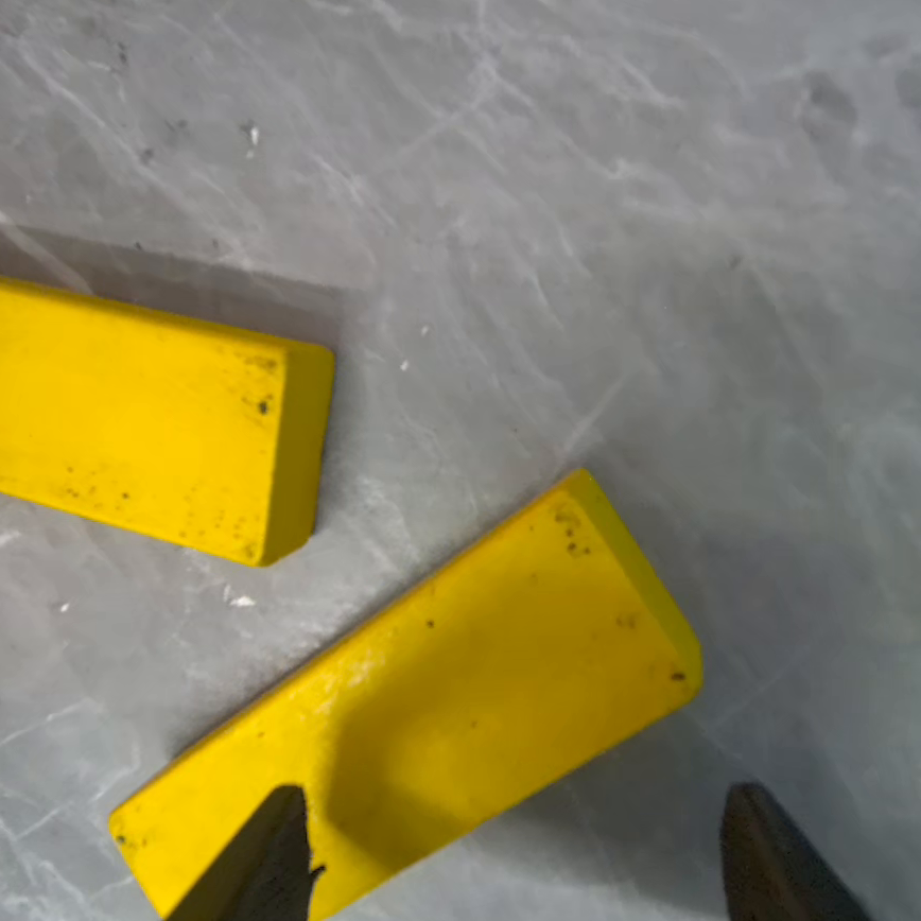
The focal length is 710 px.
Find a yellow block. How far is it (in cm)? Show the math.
Position in the image: (138, 417)
Edges: (25, 498), (70, 293)
Size in pixels = √((70 − 25)² + (498 − 293)²) = 210 px
Physical size ≈ 3.0 cm
Distance from the camera = focal length × physical size ÷ size in pixels = 710 × 3.0 ÷ 210 = 10.1 cm
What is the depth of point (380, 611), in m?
0.10
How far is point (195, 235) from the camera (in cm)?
11.5
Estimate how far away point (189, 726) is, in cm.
12.4
